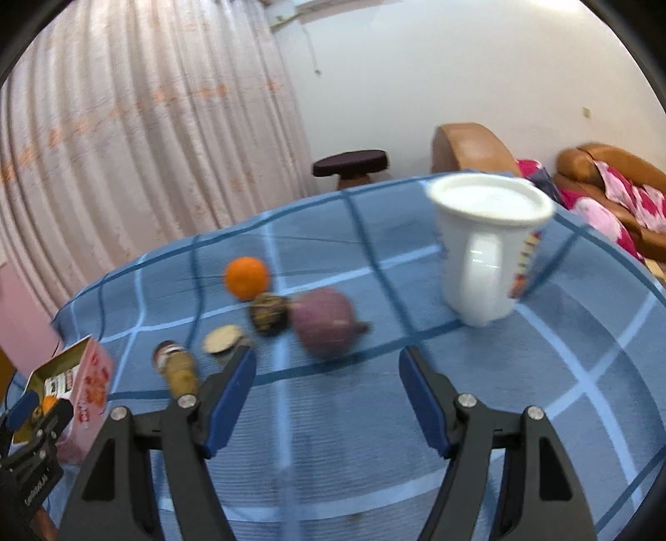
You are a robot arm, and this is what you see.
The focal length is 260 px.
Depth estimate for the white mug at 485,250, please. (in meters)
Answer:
about 0.127 meters
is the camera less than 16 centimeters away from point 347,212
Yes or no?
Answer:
no
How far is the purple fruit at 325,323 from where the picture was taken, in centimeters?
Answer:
about 16.4 centimeters
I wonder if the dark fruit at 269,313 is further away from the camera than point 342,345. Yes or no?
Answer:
yes
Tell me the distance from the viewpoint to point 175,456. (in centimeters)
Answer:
about 4.7 centimeters
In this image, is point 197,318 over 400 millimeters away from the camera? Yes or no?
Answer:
no
